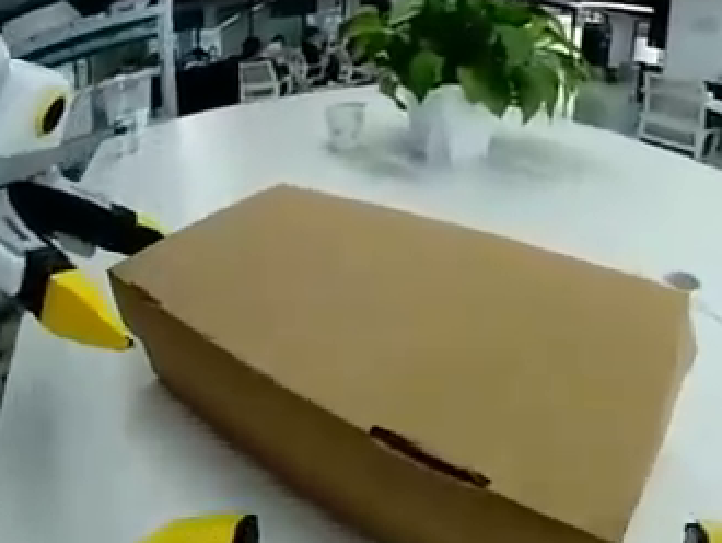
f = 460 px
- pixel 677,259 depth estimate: 404 mm
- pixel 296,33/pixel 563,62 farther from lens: Pixel 296,33
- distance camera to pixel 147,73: 2056 mm
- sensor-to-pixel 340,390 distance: 154 mm
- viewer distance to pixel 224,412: 227 mm
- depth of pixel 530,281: 204 mm
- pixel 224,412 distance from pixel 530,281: 167 mm
